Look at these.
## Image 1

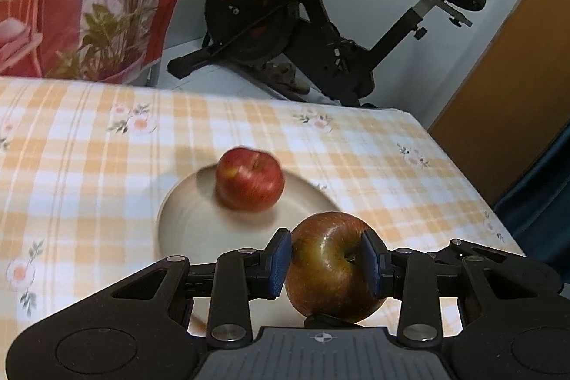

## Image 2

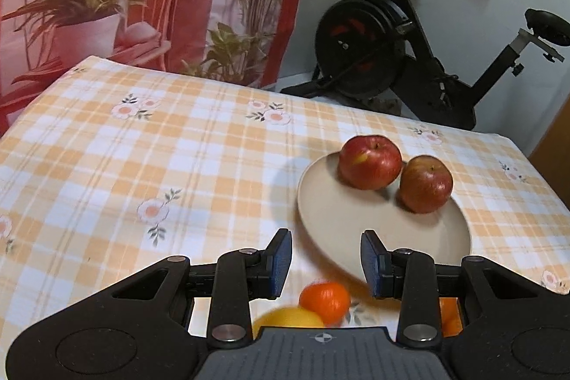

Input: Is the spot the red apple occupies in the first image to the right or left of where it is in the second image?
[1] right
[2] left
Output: 2
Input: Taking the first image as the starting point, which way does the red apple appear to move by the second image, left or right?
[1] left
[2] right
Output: 2
